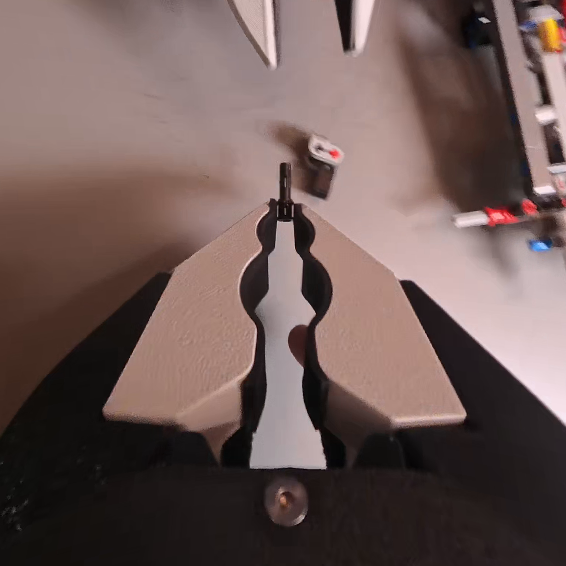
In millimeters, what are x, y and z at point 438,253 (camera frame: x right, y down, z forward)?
(78, -17, 184)

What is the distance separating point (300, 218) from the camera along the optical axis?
0.121 m

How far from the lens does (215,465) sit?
2.37 inches

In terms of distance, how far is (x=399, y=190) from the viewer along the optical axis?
184 mm

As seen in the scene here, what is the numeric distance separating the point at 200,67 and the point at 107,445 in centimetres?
17.4

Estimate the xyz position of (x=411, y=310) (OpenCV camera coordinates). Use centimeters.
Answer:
(2.9, 0.6, 8.6)

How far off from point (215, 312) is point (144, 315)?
0.052 feet

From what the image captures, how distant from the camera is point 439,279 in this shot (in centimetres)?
18.3

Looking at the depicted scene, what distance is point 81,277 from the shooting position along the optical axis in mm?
160

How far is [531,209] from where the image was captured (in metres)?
0.153

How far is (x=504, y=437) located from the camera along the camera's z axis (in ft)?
0.209

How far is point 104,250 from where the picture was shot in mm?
162

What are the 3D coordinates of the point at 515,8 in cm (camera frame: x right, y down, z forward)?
(10.7, -12.7, 15.5)

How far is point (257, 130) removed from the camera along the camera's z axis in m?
0.176

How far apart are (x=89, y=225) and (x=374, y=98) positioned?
0.506ft
